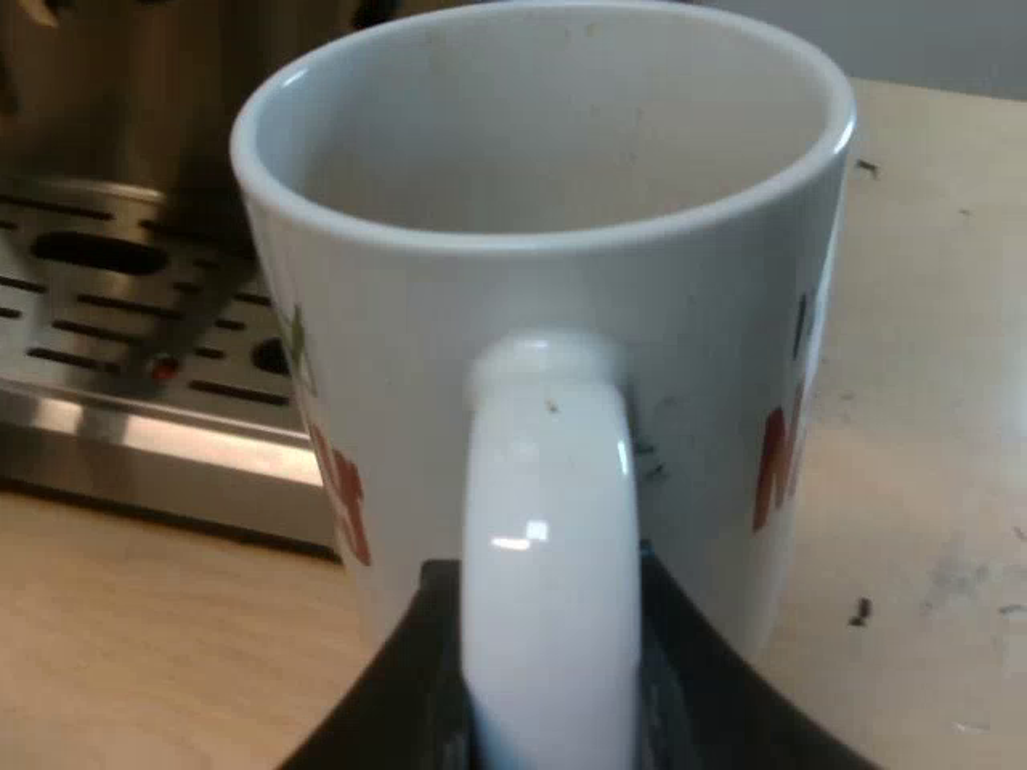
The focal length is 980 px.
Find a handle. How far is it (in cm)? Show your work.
Location: (546, 546)
Edge pixels: (462, 551), (639, 551)
Apparent size = 639 - 462 = 177 px
Real size ~ 1.7 cm
Distance from the camera = focal length * real size / apparent size = 980 * 1.7 / 177 = 9.4 cm
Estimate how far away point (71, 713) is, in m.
0.32
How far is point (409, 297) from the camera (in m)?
0.11
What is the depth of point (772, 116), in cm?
14.3
